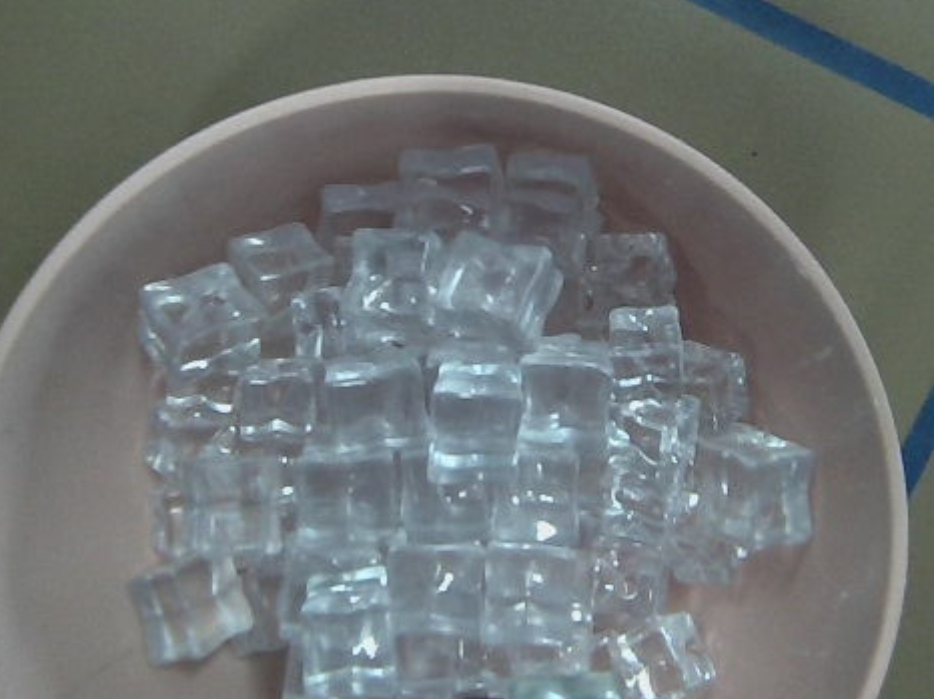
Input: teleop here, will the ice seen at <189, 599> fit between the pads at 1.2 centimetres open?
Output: no
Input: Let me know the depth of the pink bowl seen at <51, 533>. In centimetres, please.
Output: 22.0 centimetres
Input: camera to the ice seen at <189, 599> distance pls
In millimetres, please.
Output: 244 millimetres
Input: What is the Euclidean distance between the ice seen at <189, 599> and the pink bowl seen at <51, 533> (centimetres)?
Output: 4.3 centimetres
